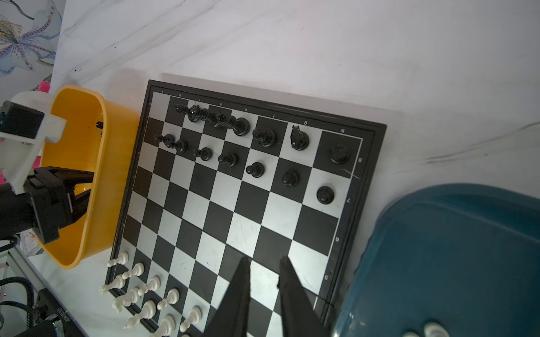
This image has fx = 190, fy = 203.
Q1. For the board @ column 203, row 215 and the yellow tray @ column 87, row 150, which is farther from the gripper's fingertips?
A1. The yellow tray

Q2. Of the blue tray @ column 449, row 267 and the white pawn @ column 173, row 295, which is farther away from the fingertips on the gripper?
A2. The white pawn

